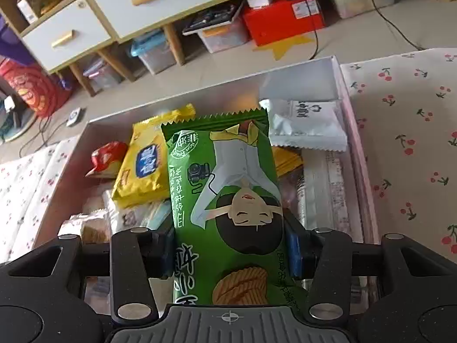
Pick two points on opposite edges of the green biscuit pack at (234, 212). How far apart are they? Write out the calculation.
Actual size ≈ 3.9 cm
Endpoints: (173, 217), (282, 209)
Size in the image = √((282 − 173)² + (217 − 209)²) = 109 px
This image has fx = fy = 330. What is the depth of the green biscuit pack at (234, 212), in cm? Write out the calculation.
Depth = focal length × actual size ÷ size in the image = 330 × 3.9 ÷ 109 = 11.8 cm
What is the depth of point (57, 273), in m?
0.07
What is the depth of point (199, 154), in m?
0.13
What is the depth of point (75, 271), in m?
0.07
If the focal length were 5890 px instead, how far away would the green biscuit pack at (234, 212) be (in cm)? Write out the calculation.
Depth = focal length × actual size ÷ size in the image = 5890 × 3.9 ÷ 109 = 210.7 cm
